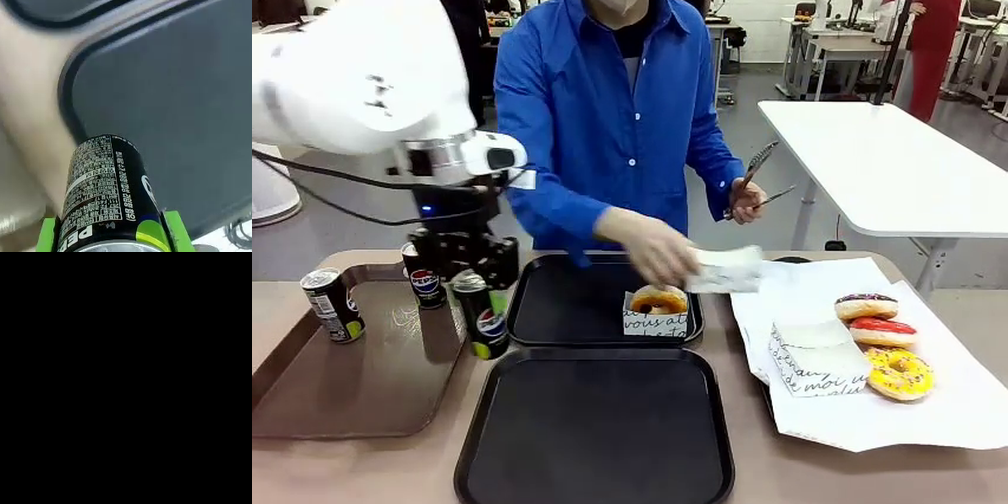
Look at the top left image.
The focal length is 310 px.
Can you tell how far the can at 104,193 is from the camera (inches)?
5.1 inches
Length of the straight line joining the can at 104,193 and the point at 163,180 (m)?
0.213 metres
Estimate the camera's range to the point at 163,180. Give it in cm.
33.5 centimetres
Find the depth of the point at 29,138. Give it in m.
0.296 metres
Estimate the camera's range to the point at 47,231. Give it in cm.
12.8 centimetres
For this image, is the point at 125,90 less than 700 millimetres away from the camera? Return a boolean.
true
